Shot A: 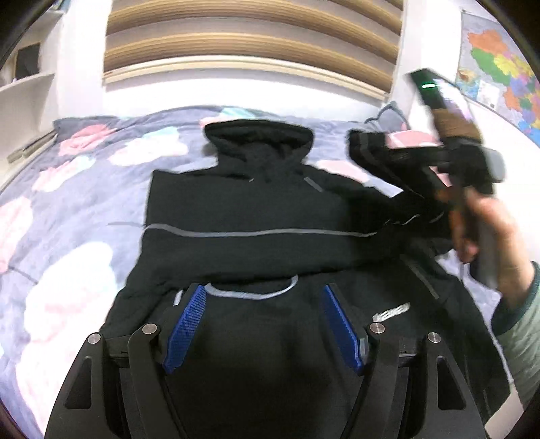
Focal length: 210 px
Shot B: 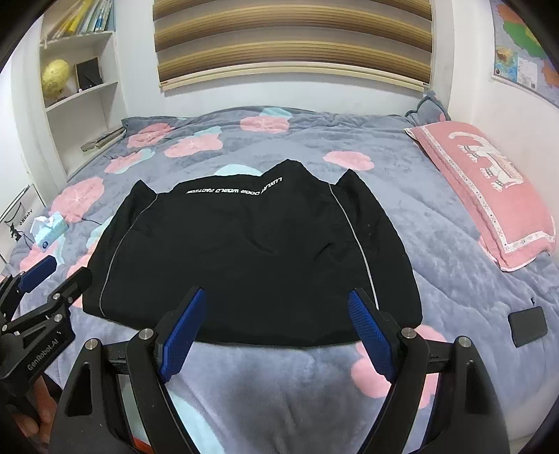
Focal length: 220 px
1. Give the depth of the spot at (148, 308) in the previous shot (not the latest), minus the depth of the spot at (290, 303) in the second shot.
-4.8 centimetres
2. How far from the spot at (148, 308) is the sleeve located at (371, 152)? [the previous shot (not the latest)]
34.7 centimetres
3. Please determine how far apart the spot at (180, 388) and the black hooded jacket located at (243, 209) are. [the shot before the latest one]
24.9 centimetres
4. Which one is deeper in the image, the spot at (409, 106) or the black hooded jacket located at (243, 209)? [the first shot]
the spot at (409, 106)
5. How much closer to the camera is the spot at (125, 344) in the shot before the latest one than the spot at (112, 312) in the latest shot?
16.8 centimetres
